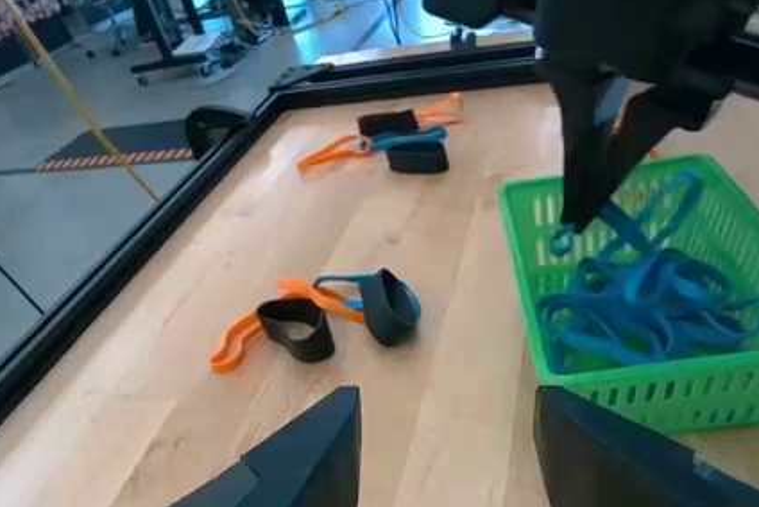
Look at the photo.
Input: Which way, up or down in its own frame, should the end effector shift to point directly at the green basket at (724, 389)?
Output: down
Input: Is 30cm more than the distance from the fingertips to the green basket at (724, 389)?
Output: yes
